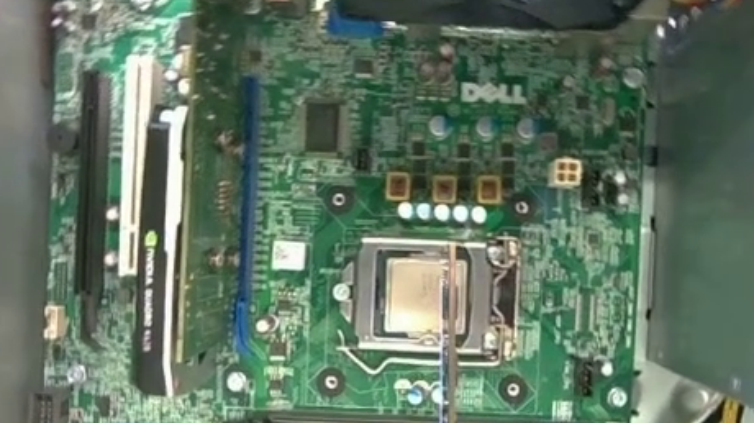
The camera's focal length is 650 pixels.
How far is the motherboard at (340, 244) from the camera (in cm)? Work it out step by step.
Physical size ≈ 24.3 cm
Opposite edges: (51, 223), (636, 267)
Size in pixels = √((636 − 51)² + (267 − 223)²) = 587 px
Distance from the camera = focal length × physical size ÷ size in pixels = 650 × 24.3 ÷ 587 = 26.9 cm
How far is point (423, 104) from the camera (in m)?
0.268
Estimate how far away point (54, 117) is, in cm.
26.5
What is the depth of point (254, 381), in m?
0.268
